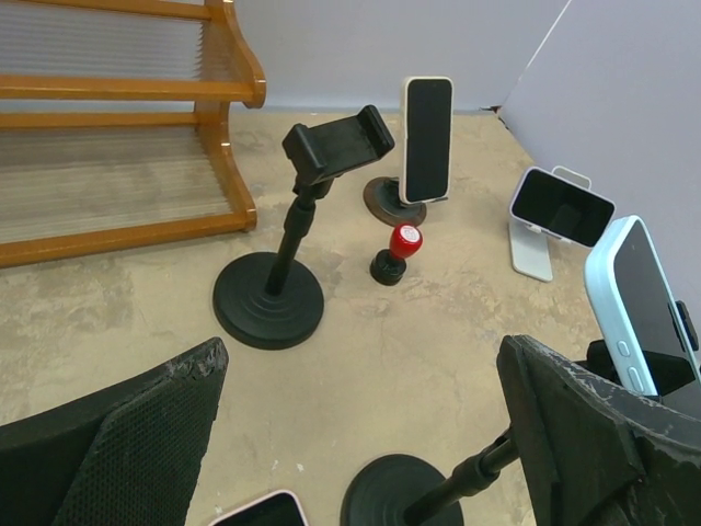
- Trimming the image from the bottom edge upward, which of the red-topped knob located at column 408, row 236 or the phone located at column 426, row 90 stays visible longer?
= the phone
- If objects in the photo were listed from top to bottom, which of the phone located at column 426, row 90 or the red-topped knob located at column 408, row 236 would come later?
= the red-topped knob
